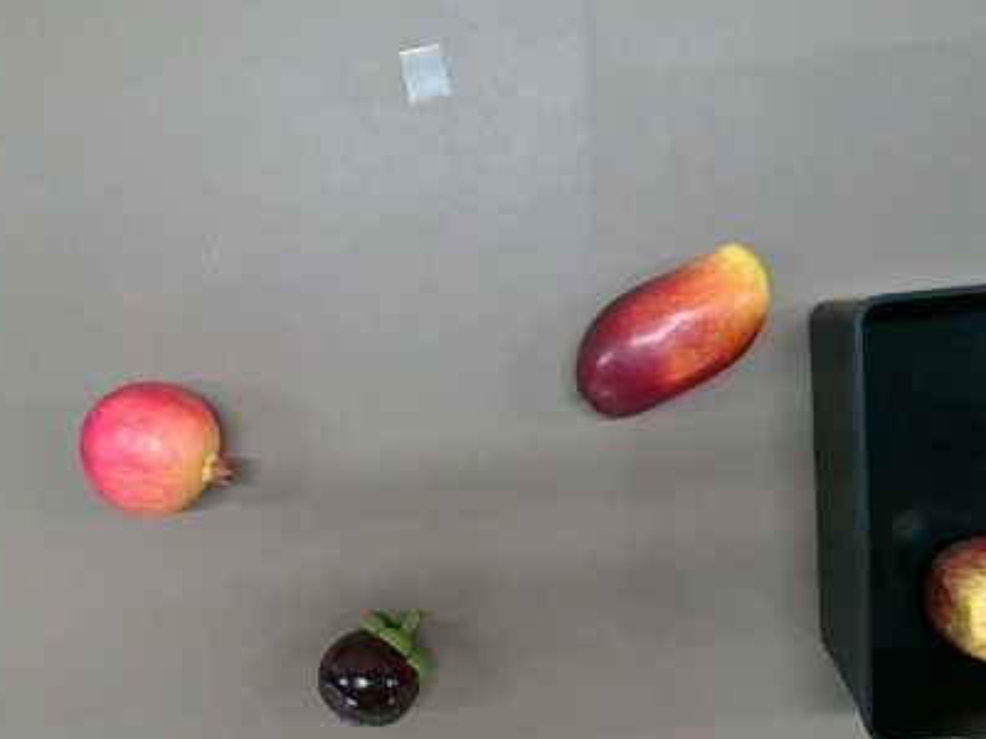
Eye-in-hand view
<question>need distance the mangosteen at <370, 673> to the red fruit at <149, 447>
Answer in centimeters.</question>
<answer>Somewhere around 18.3 centimeters.</answer>
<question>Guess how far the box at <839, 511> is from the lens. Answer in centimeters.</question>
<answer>About 52.6 centimeters from the camera.</answer>
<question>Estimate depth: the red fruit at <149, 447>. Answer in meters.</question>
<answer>Somewhere near 0.526 meters.</answer>
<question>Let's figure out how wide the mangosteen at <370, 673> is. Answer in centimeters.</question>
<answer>Just about 6.5 centimeters.</answer>
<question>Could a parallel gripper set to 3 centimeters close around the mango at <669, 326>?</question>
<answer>No.</answer>
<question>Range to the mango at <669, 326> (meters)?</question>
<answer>Maybe 0.508 meters.</answer>
